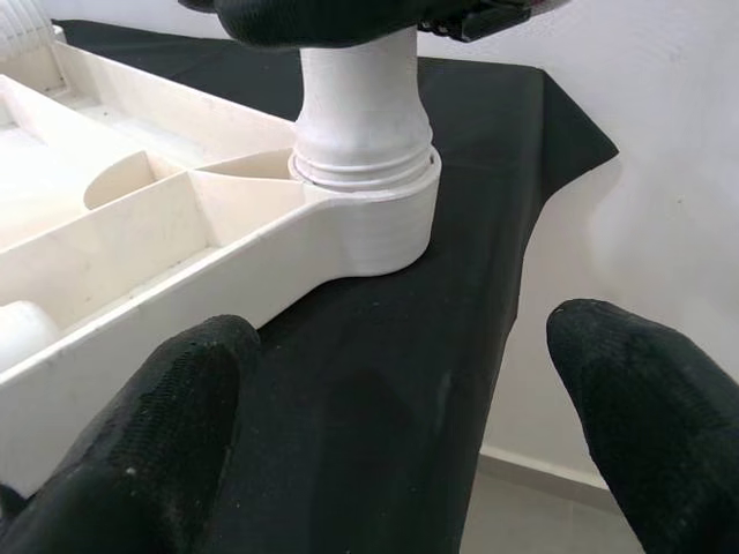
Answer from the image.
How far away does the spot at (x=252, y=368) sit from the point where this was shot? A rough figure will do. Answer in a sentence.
The spot at (x=252, y=368) is at a depth of 10 centimeters.
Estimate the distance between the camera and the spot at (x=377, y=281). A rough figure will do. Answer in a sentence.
The estimated depth of the spot at (x=377, y=281) from the camera is 20 centimeters.
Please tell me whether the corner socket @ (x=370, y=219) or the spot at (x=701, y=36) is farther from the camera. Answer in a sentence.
For the corner socket @ (x=370, y=219) versus the spot at (x=701, y=36), the deeper object is the spot at (x=701, y=36).
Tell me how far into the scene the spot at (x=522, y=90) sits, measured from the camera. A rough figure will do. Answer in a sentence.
Measured from the camera, the spot at (x=522, y=90) is 36 centimeters away.
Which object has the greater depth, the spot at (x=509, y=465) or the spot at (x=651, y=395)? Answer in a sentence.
Of the spot at (x=509, y=465) and the spot at (x=651, y=395), the more distant from the viewpoint is the spot at (x=509, y=465).
